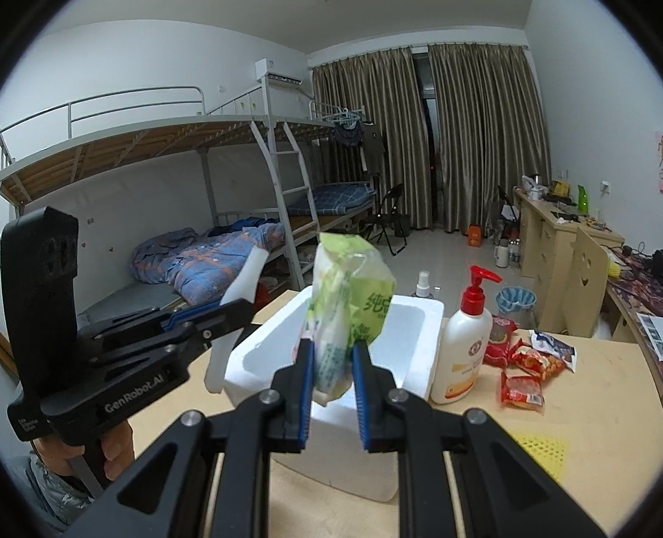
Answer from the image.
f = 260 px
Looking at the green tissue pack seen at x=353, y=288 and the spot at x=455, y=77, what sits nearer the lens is the green tissue pack seen at x=353, y=288.
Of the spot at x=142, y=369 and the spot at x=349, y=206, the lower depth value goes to the spot at x=142, y=369.
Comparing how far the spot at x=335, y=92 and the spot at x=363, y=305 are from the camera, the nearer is the spot at x=363, y=305.
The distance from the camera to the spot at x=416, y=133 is 3.06 meters.
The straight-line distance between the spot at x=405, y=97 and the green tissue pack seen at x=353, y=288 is 3.78 meters.
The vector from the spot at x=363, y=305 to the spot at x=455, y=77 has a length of 3.76 meters.
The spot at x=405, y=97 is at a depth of 2.89 meters.
